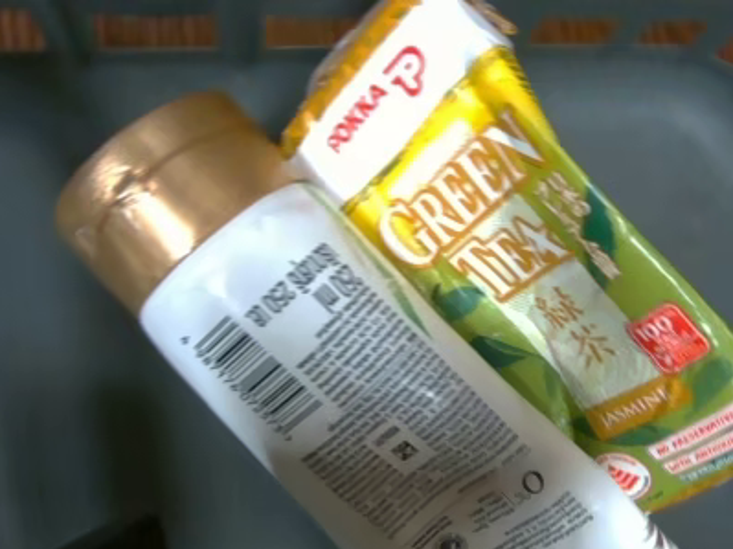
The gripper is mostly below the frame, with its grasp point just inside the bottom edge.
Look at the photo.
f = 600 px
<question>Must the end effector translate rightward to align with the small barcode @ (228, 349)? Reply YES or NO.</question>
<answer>NO</answer>
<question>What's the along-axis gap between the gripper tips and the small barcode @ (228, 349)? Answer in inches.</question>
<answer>1.2 inches</answer>
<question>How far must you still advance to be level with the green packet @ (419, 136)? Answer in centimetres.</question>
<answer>5.7 centimetres</answer>
